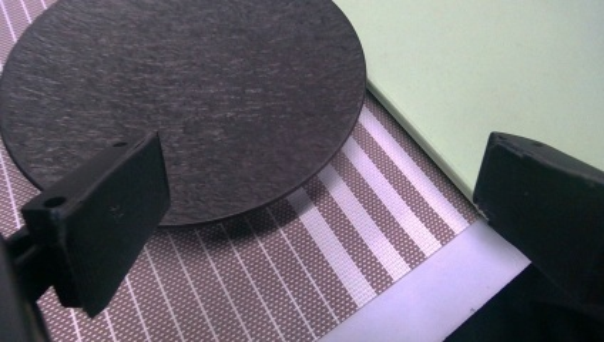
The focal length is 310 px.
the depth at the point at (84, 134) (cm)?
16.9 centimetres
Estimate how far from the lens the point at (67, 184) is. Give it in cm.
6.0 centimetres
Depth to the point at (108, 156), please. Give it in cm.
7.0 centimetres
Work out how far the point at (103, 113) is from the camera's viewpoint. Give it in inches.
7.0 inches
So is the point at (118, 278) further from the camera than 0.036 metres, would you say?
yes
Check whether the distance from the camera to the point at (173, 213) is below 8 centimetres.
no
